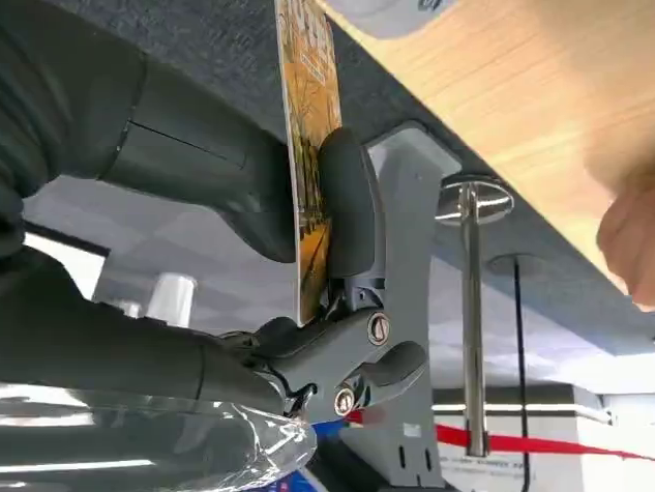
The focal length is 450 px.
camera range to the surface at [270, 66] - 52.9 inches
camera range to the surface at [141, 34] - 50.2 inches
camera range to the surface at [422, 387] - 47.2 inches
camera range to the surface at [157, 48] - 51.5 inches
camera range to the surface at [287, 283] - 118.0 inches
